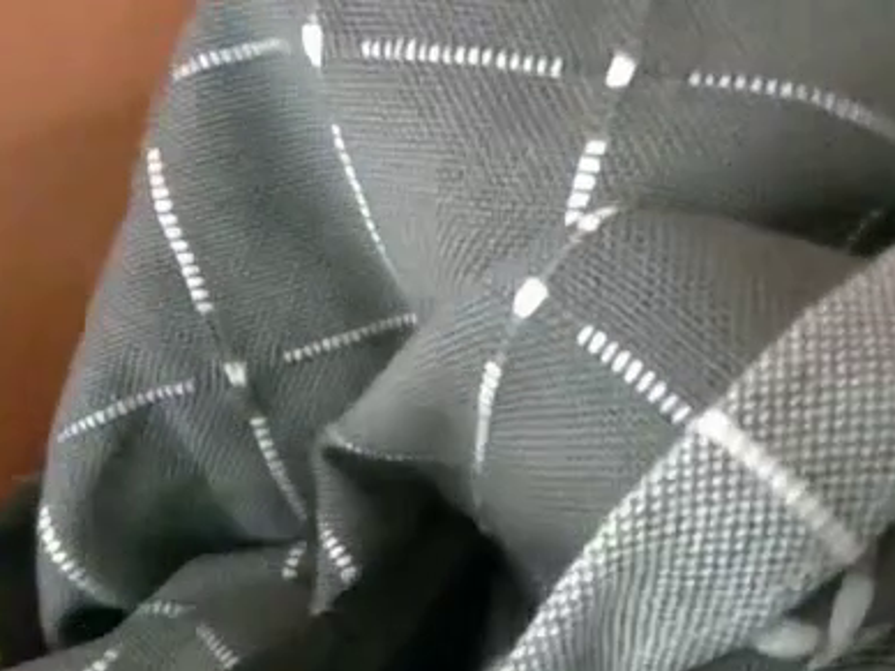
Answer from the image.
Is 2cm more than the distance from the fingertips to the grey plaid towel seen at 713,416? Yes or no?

No

